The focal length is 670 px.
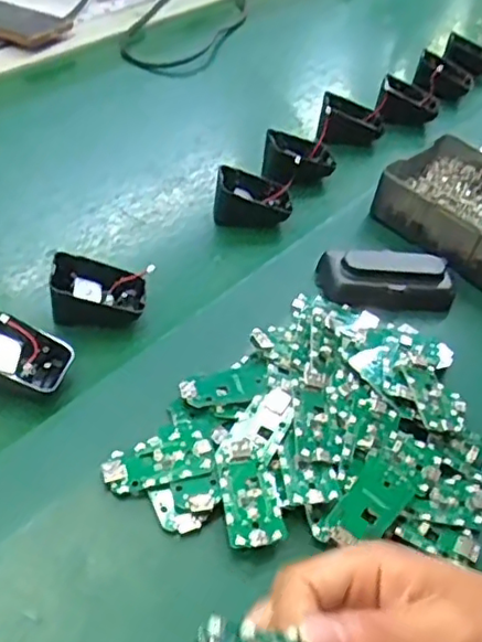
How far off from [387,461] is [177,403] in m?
0.138

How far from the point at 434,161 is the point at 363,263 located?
183mm

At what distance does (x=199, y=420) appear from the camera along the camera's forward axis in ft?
1.370

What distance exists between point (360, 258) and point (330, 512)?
218 millimetres

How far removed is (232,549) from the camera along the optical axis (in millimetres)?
362

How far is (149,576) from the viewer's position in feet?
1.148

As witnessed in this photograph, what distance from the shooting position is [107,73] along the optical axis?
79.9 cm

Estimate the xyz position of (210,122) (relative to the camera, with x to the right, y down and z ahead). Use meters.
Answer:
(-0.033, -0.209, 0.724)

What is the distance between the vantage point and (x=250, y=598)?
1.134ft

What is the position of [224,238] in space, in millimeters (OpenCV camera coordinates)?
(-15, -70, 584)

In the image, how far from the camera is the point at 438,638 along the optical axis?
24.0 centimetres

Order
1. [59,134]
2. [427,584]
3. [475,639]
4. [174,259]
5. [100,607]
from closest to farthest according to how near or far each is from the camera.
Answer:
1. [475,639]
2. [427,584]
3. [100,607]
4. [174,259]
5. [59,134]

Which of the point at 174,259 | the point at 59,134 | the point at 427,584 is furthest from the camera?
the point at 59,134

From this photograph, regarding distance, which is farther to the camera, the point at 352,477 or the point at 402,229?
the point at 402,229

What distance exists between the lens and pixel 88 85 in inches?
31.32

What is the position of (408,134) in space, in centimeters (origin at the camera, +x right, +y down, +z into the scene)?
(18.4, -20.4, 75.4)

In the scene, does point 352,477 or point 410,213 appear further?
point 410,213

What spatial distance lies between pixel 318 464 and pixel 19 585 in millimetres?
181

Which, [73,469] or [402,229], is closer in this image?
[73,469]

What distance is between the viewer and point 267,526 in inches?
14.59

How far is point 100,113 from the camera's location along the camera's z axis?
781 millimetres

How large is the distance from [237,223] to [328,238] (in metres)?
0.084

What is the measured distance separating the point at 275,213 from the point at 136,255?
12.7 cm
